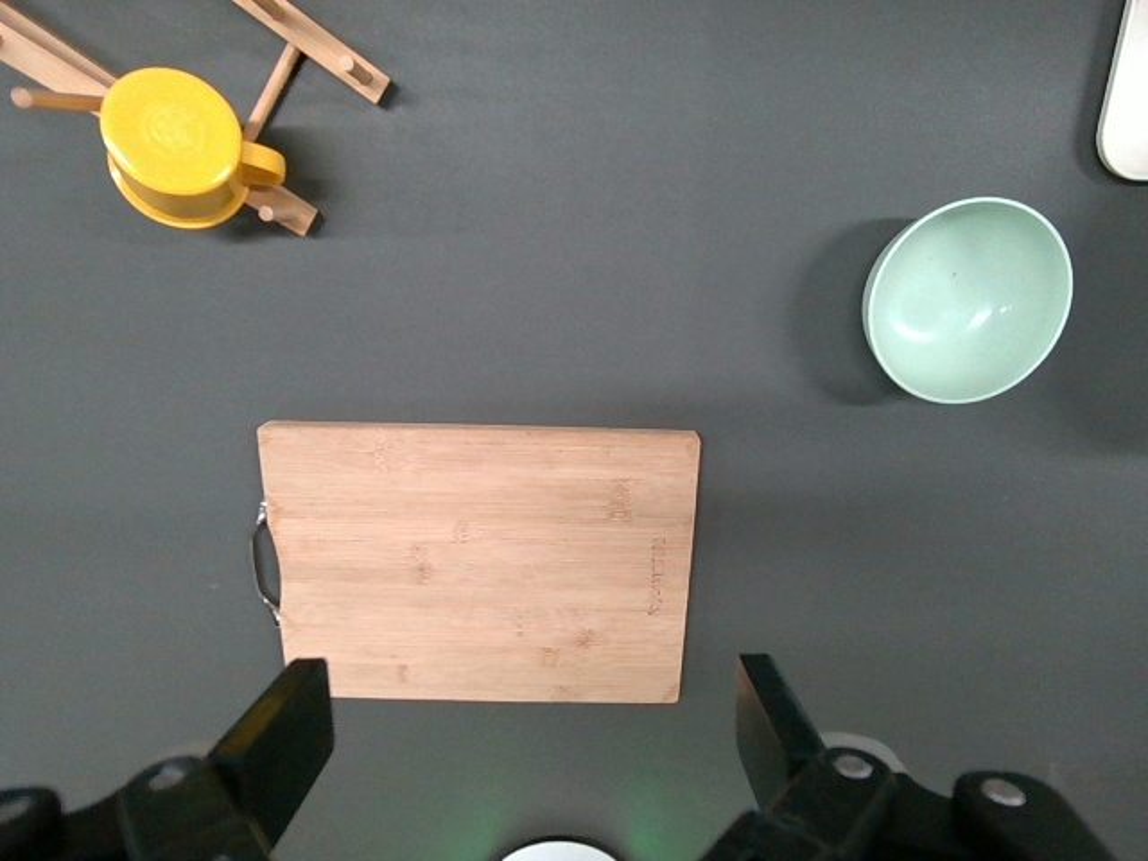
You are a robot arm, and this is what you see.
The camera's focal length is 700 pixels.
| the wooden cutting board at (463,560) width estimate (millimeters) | 324 |
